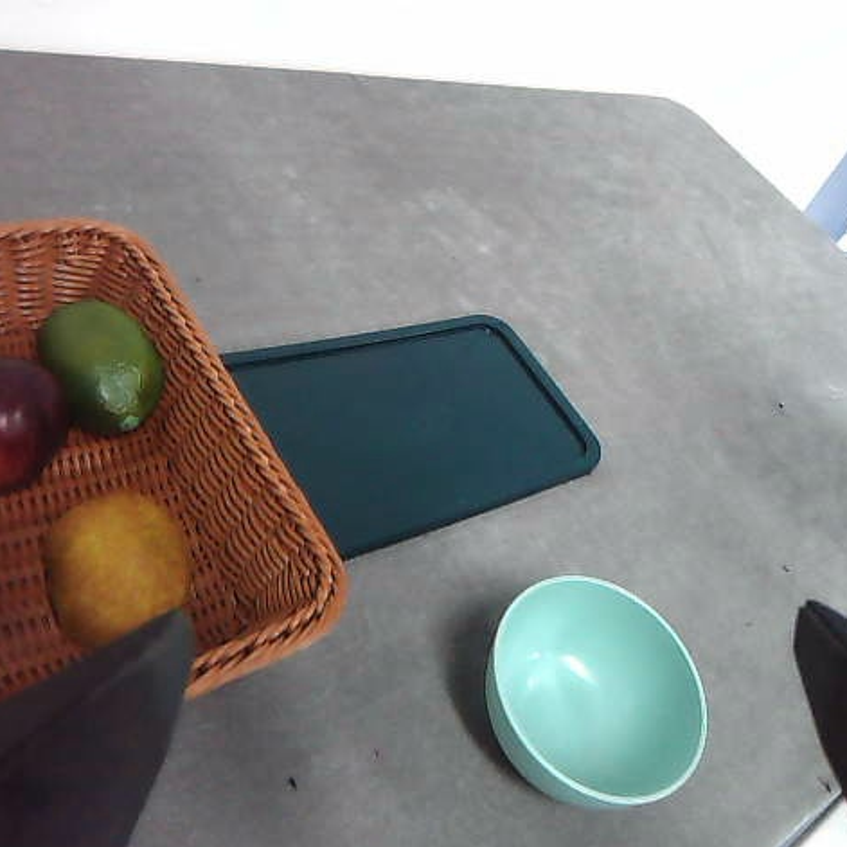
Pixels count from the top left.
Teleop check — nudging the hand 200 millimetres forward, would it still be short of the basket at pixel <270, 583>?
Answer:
yes
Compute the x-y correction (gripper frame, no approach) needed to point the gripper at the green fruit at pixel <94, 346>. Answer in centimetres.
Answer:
The sideways and vertical offset from the gripper's axis to the green fruit at pixel <94, 346> is 21.0 centimetres to the left and 3.6 centimetres down.
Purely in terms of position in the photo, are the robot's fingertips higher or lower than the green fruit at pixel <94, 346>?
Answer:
In the photo, the robot's fingertips appear lower than the green fruit at pixel <94, 346>.
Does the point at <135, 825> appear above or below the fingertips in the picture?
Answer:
The point at <135, 825> appears below the fingertips in the picture.
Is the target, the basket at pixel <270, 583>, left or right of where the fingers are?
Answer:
Going by the photo, left.
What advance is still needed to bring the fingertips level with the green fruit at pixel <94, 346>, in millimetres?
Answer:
Roughly 310 millimetres ahead of the tips.
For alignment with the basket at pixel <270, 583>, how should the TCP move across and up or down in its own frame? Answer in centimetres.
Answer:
To center the basket at pixel <270, 583> on the tool axis, the gripper moves 11.5 centimetres to the left and 14.3 centimetres down.
